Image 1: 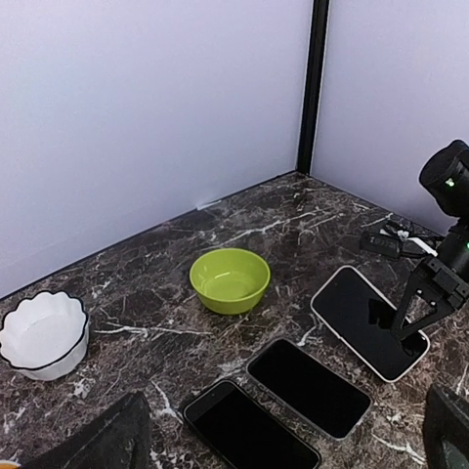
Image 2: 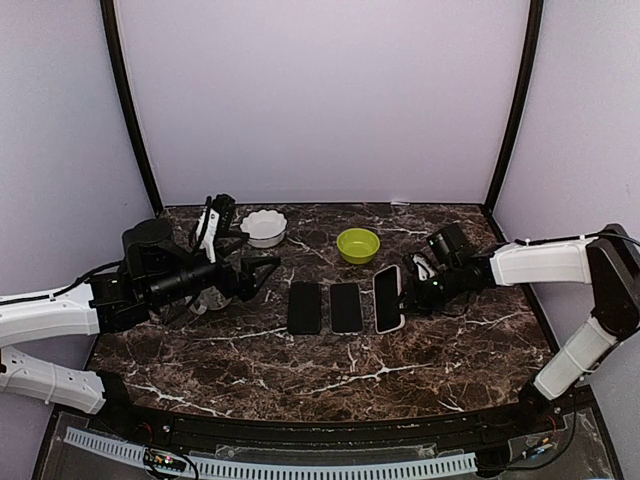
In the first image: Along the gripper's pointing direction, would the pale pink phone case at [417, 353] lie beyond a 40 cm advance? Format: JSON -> {"result": false}
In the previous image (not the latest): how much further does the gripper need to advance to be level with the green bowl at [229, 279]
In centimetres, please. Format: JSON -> {"result_cm": 37.3}
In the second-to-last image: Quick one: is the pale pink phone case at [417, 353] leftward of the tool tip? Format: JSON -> {"result": false}
